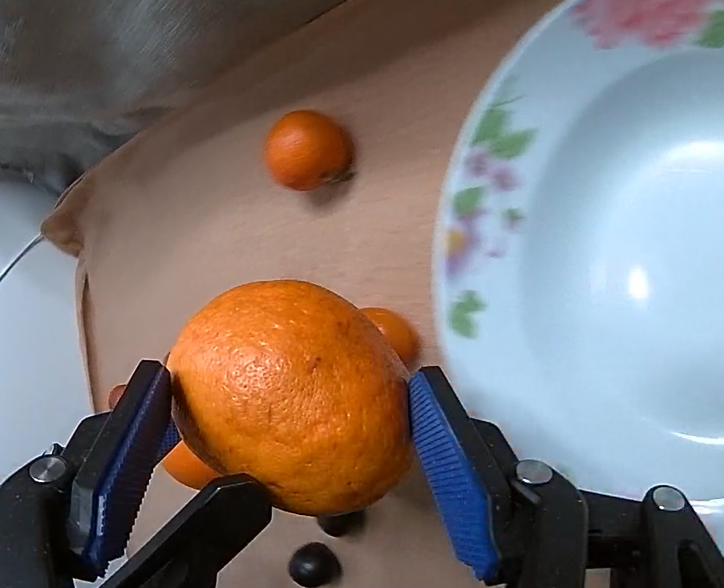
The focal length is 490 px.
[request] Estimate how far from the lens the empty floral plate near <487, 127> is.
[reply] approx. 142 millimeters
[request] please estimate depth for point <622, 326>
[reply] approx. 144 millimeters
[request] Point <382, 269> is less than 100 millimeters from camera, true? (yes/no)
[reply] no
[request] How much distance lies between point <188, 246> and the empty floral plate near <487, 127>, point to point?
[reply] approx. 226 millimeters
[request] Can you measure point <622, 326> to point <523, 14>?
[reply] approx. 112 millimeters
[request] Quick one: point <539, 492> or point <583, 154>, which is farther out from the camera?
[reply] point <583, 154>
[request] how far between point <382, 269> and point <583, 154>
[reply] approx. 100 millimeters
